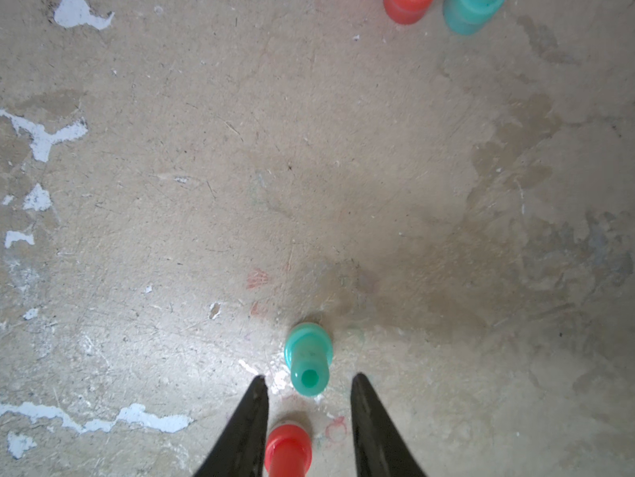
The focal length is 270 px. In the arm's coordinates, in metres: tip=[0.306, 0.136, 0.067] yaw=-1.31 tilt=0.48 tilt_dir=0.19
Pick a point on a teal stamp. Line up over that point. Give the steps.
Teal stamp: pixel (308, 359)
Going straight down, the gripper lands at: (307, 359)
Gap right in the image ≈ 0.000 m
Gap up in the image ≈ 0.001 m
Image right, in the arm's axes = (cos(yaw), sin(yaw)) = (cos(-1.31), sin(-1.31)) = (0.258, -0.966)
Image up, in the arm's axes = (-sin(yaw), cos(yaw)) = (0.966, 0.258)
Move = gap right × image right + gap up × image up = 0.000 × (0.258, -0.966) + 0.001 × (0.966, 0.258) = (0.001, 0.000) m
Goal = tip + move = (0.306, 0.136) + (0.001, 0.000) = (0.307, 0.136) m
Distance to move = √(0.001² + 0.000²) = 0.001 m
Lined up before moving (within 0.02 m)? 0.001 < 0.02, so yes
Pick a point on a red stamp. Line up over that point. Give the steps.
Red stamp: pixel (288, 450)
Going straight down, the gripper lands at: (307, 359)
Gap right in the image ≈ -0.009 m
Gap up in the image ≈ -0.049 m
Image right, in the arm's axes = (cos(yaw), sin(yaw)) = (cos(-1.31), sin(-1.31)) = (0.258, -0.966)
Image up, in the arm's axes = (-sin(yaw), cos(yaw)) = (0.966, 0.258)
Move = gap right × image right + gap up × image up = -0.009 × (0.258, -0.966) + (-0.049) × (0.966, 0.258) = (-0.050, -0.004) m
Goal = tip + move = (0.306, 0.136) + (-0.050, -0.004) = (0.256, 0.132) m
Distance to move = √((-0.050)² + (-0.004)²) = 0.050 m
Lined up before moving (within 0.02 m)? 0.050 ≥ 0.02, so no
